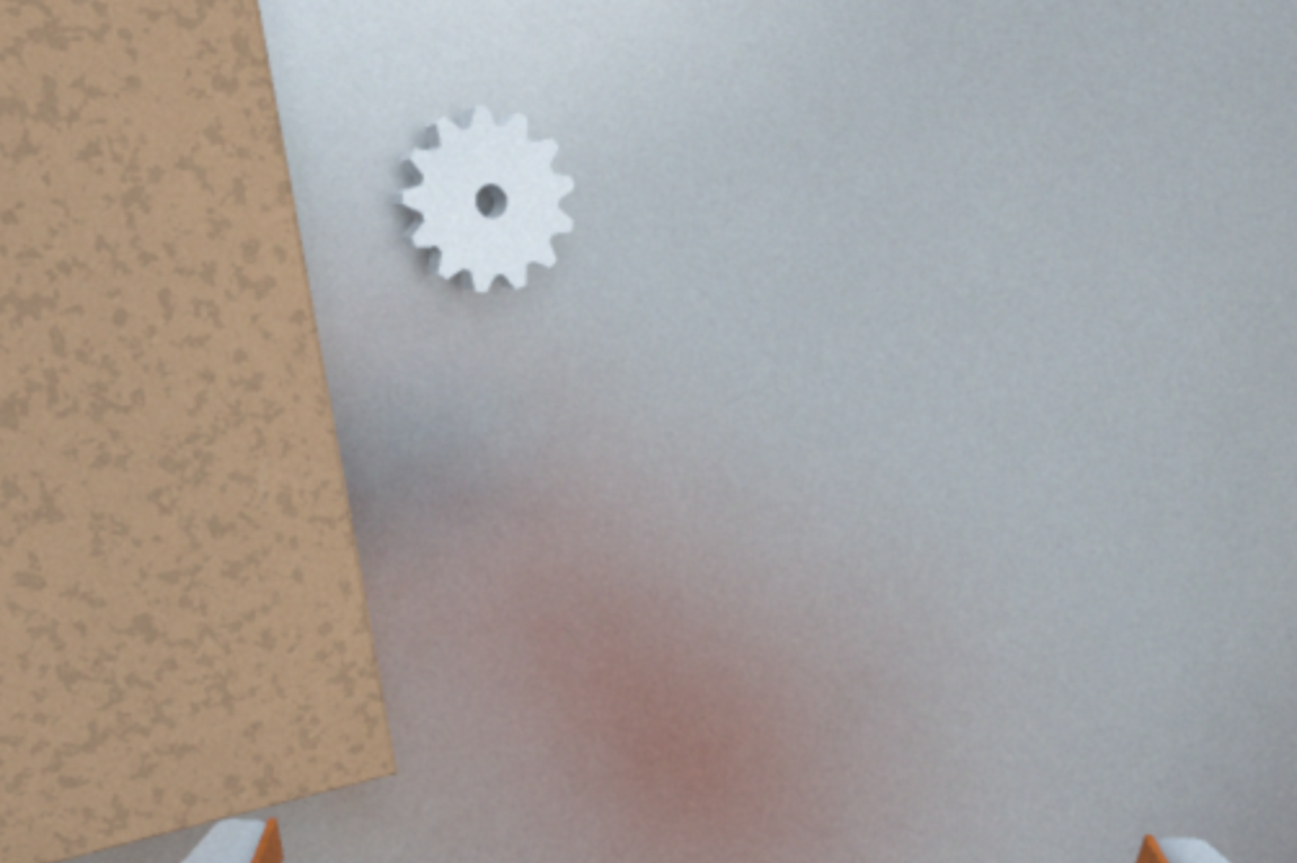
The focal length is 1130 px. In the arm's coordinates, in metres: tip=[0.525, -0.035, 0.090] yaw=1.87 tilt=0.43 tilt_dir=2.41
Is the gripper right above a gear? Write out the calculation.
Gear: pixel (510, 187)
Spot straight below the gripper: (472, 580)
Offset right in the image ≈ 0.005 m
Offset up in the image ≈ 0.068 m
Image right, in the arm's axes = (cos(yaw), sin(yaw)) = (cos(1.87), sin(1.87)) = (-0.295, 0.956)
Image up, in the arm's axes = (-sin(yaw), cos(yaw)) = (-0.956, -0.295)
Move = offset right × image right + offset up × image up = 0.005 × (-0.295, 0.956) + 0.068 × (-0.956, -0.295) = (-0.066, -0.015) m
Goal = tip + move = (0.525, -0.035) + (-0.066, -0.015) = (0.459, -0.050) m
Distance to move = √((-0.066)² + (-0.015)²) = 0.068 m
Lined up (within 0.02 m)? 0.068 ≥ 0.02, so no
